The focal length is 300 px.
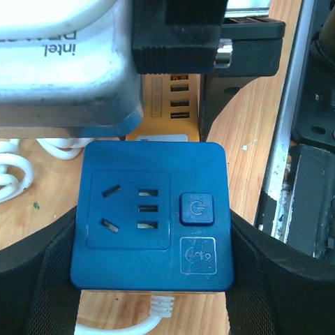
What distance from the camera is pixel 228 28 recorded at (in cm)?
9.8

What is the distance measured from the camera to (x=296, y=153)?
243 millimetres

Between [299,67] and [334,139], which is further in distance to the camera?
[299,67]

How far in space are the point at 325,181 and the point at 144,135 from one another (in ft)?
0.467

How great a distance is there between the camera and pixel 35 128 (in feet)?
0.213

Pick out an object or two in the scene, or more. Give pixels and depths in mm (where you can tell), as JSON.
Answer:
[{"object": "orange strip", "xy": [173, 98], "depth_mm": 211}, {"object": "blue cube socket", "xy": [152, 209], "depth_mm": 116}, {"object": "metal rail", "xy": [281, 161], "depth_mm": 238}, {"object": "white cord", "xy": [161, 305]}]

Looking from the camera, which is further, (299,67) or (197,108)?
(299,67)

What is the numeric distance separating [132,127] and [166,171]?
0.177 ft

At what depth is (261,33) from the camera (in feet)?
0.325

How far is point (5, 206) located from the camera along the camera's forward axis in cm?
21.9

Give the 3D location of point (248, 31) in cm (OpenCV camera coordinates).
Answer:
(2.6, -4.4, 9.9)

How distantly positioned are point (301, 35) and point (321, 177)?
0.482 ft

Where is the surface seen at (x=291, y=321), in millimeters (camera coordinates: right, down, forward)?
(27, 34, 67)

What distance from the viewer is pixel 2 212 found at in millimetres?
217

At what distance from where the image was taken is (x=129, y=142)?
0.126 m

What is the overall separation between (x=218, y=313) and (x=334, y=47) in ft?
0.728

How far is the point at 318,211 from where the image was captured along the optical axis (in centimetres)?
22.1

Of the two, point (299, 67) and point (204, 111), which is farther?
point (299, 67)
